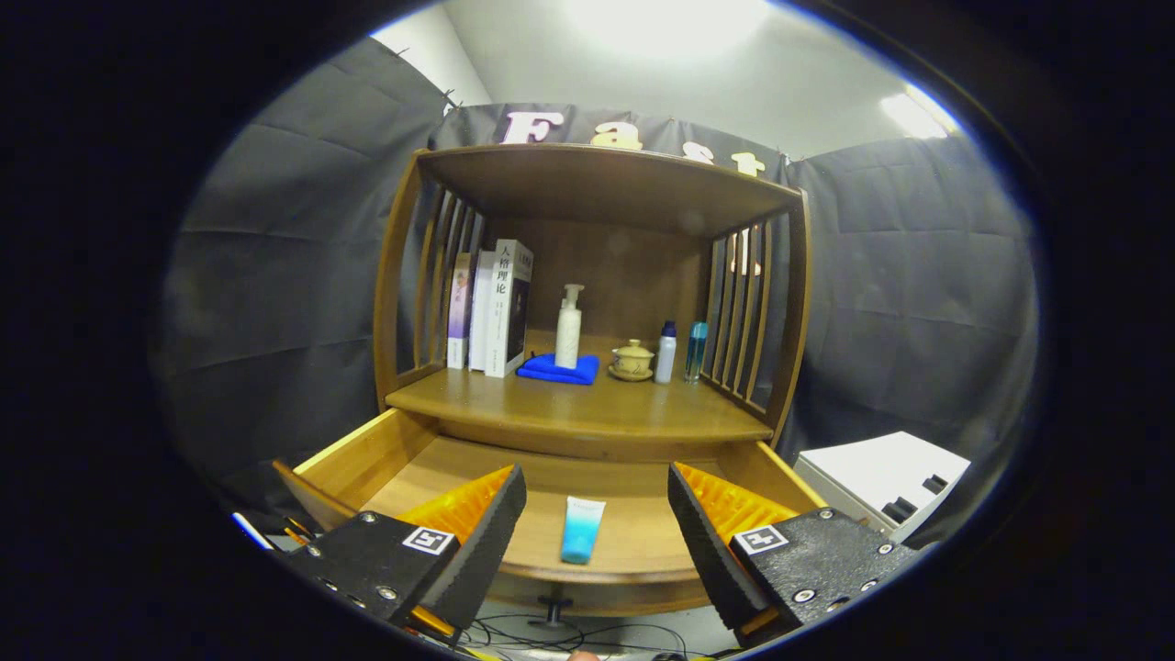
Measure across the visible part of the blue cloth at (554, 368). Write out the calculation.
Actual size ≈ 14.1 cm
Opposite edges: (521, 367), (598, 370)
Size in pixels = √((598 − 521)² + (370 − 367)²) = 77 px
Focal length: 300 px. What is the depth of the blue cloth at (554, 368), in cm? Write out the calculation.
Distance from the camera = focal length × actual size / size in pixels = 300 × 14.1 / 77 = 54.9 cm
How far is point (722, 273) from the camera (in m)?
0.600
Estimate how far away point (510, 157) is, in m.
0.303
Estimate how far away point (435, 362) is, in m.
0.476
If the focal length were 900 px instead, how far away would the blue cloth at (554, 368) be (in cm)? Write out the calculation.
Distance from the camera = focal length × actual size / size in pixels = 900 × 14.1 / 77 = 164.8 cm
